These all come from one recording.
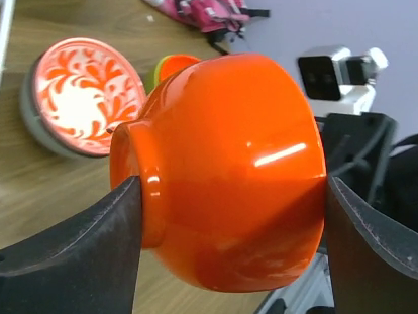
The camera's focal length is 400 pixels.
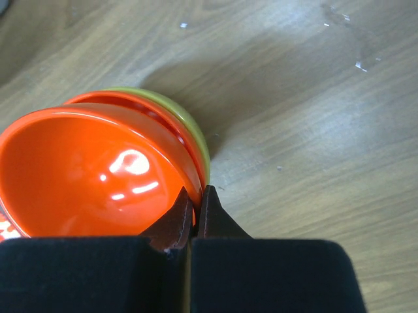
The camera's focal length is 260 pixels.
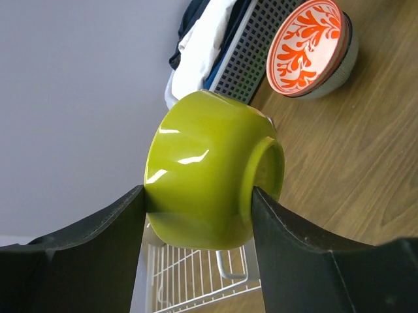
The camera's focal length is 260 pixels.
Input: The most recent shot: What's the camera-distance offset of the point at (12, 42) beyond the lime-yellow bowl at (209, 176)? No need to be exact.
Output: I'd say 38 cm.
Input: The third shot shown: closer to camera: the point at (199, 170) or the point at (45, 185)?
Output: The point at (199, 170) sits closer.
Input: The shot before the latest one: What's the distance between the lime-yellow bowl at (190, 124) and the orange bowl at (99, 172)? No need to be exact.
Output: About 7 cm apart.
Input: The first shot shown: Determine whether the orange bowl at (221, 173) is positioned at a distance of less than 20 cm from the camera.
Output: Yes
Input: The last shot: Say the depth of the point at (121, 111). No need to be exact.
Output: Looks like 65 cm.
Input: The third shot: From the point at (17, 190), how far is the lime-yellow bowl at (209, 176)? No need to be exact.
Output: Close to 72 cm.
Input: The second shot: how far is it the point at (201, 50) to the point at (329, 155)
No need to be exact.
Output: About 13 cm apart.
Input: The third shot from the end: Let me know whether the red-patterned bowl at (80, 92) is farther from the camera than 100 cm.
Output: No
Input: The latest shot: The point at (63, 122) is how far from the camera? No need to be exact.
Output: 61 cm from the camera.
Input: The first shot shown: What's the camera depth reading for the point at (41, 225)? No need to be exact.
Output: Its depth is about 39 cm.
